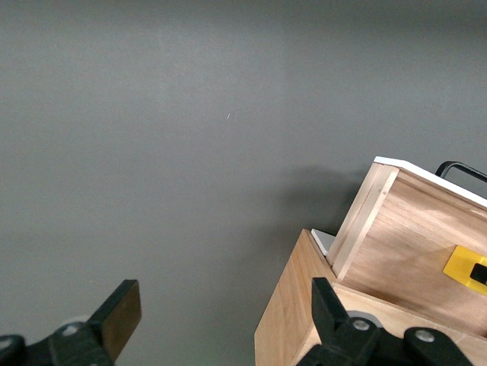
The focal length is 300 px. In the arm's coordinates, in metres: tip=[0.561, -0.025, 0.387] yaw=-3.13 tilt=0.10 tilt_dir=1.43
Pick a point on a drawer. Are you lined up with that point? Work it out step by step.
Drawer: pixel (411, 243)
Spot straight below the gripper: (243, 180)
Error right in the picture ~ 0.260 m
Error up in the picture ~ -0.085 m
Picture right, in the arm's axes = (cos(yaw), sin(yaw)) = (cos(-3.13), sin(-3.13)) = (-1.000, -0.012)
Picture up, in the arm's axes = (-sin(yaw), cos(yaw)) = (0.012, -1.000)
Move = error right * picture right + error up * picture up = 0.260 * (-1.000, -0.012) + (-0.085) * (0.012, -1.000) = (-0.261, 0.082) m
Target = tip + move = (0.561, -0.025) + (-0.261, 0.082) = (0.300, 0.057) m
Distance to move = sqrt((-0.261)**2 + 0.082**2) = 0.274 m
Lined up (within 0.02 m)? 0.274 >= 0.02, so no
